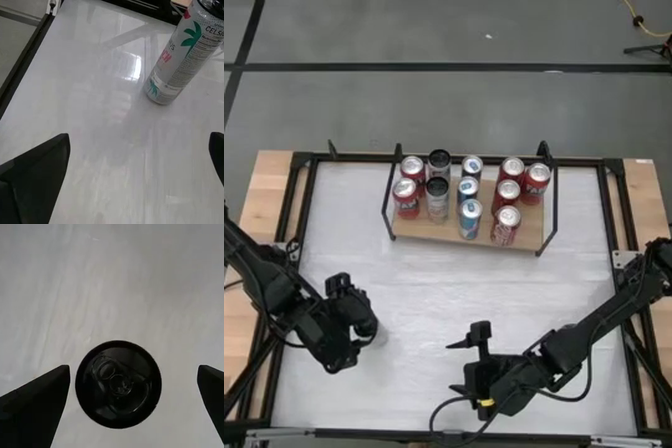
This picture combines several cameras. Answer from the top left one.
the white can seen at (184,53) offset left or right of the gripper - right by 2.6 in
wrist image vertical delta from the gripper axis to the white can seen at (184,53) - up by 1.5 in
